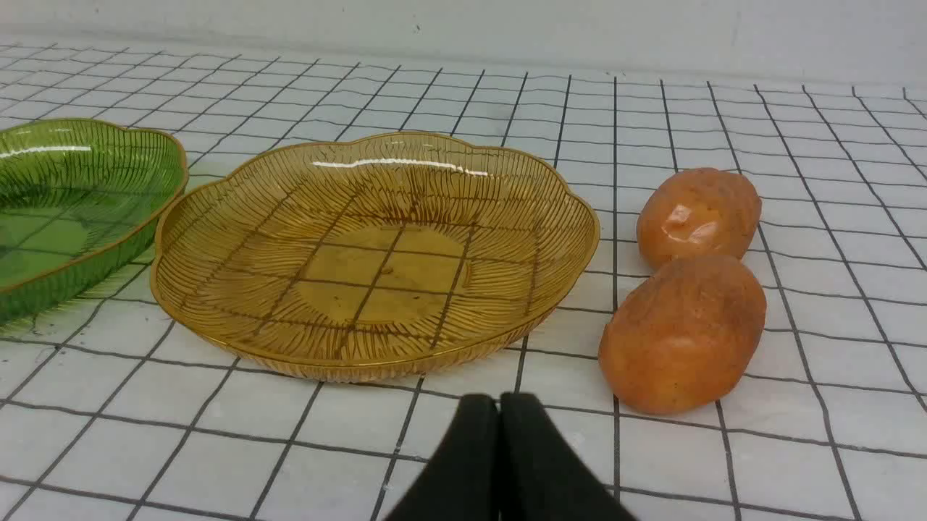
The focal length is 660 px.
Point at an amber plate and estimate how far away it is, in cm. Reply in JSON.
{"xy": [218, 217], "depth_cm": 43.3}
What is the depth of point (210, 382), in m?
0.336
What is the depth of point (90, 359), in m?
0.351
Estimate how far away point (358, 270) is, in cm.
41.8
